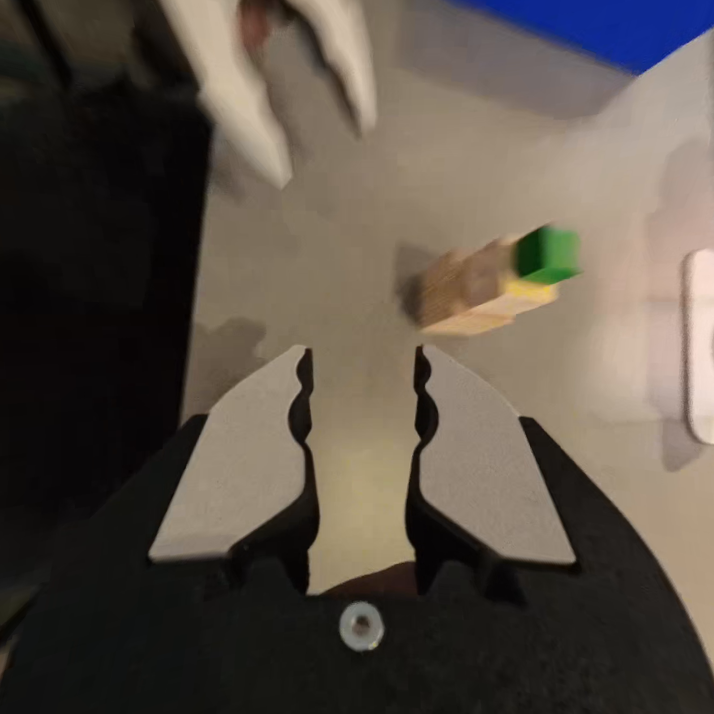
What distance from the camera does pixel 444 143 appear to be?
1.088ft

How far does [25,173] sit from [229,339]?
264 mm

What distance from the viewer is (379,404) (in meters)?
0.278

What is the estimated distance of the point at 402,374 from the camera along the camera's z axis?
0.288m

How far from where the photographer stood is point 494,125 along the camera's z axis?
353 mm

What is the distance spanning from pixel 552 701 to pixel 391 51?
16.42 inches

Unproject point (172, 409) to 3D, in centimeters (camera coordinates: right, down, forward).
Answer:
(-18.1, 5.4, 35.8)

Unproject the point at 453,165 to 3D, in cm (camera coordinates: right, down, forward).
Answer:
(8.8, -16.9, 33.2)

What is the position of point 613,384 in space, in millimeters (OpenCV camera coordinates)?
(260, 29, 357)

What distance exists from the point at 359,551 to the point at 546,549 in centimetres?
22.9

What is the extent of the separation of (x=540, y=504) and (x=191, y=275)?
14.64 inches

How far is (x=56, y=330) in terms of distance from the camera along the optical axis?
1.070 ft

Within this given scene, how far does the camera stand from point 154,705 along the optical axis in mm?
40

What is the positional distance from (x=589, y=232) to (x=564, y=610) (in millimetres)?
418

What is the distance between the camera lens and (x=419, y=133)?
1.066 ft

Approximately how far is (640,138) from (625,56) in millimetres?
84

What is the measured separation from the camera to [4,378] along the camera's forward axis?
304 millimetres

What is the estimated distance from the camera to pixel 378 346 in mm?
285
